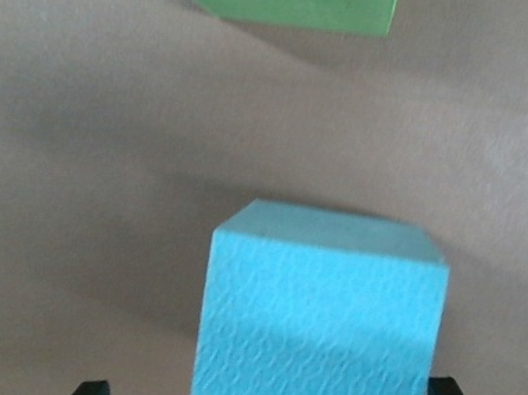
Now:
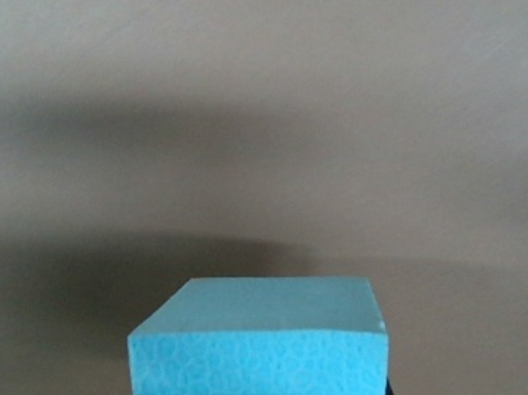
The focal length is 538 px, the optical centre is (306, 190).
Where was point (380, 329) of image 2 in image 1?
moved
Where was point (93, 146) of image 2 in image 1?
out of view
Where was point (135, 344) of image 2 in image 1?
moved
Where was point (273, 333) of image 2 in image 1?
moved
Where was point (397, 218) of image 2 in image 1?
out of view
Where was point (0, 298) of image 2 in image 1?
out of view
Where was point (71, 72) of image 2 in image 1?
out of view
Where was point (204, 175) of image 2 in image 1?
out of view
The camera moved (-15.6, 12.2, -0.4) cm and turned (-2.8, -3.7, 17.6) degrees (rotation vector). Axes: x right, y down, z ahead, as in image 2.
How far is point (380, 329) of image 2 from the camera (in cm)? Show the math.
In image 1: it moved, so can't triangulate
Depth: about 12.3 cm
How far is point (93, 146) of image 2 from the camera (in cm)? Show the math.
In image 1: out of view, so can't triangulate
Depth: about 23.8 cm
